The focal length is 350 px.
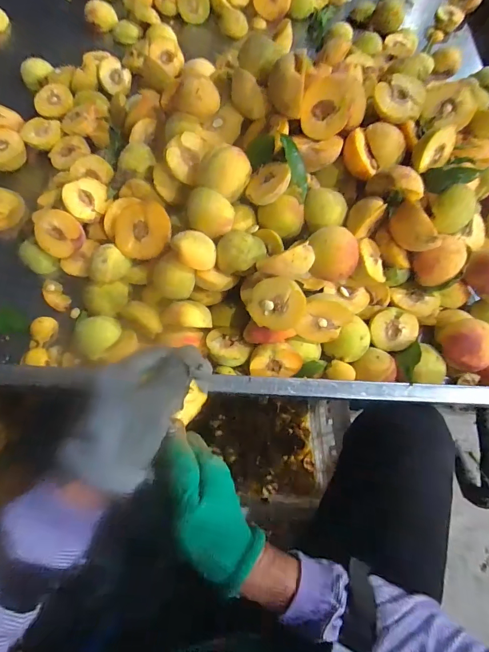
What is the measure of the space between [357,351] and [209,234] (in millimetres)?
237

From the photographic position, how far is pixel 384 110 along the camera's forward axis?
46.3cm

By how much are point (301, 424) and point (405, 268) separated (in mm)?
430

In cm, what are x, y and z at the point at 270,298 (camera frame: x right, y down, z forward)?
(2.9, -3.1, 39.6)

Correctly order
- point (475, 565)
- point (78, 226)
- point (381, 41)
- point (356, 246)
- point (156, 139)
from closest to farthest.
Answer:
point (356, 246)
point (78, 226)
point (156, 139)
point (381, 41)
point (475, 565)

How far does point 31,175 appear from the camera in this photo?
600 mm

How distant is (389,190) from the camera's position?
429 millimetres

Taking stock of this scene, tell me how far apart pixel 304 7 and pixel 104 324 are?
796 mm

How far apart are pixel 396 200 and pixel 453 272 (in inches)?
4.77

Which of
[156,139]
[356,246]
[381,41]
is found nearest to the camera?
[356,246]

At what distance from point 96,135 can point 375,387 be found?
0.573m

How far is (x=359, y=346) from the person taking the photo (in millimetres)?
444

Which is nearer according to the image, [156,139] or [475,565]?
[156,139]

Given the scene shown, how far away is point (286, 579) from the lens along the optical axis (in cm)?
26.6

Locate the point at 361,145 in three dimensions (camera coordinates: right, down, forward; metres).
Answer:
(0.150, -0.232, 0.453)

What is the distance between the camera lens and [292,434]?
0.773 metres

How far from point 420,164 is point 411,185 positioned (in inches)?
2.37

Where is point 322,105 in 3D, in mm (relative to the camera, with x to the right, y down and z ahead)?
(95, -268, 428)

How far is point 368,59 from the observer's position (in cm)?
68.8

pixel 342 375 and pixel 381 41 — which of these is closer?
pixel 342 375

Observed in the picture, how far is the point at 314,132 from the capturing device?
1.448 feet

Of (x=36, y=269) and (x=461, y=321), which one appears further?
(x=36, y=269)

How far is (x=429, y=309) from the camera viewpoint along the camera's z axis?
46.9cm
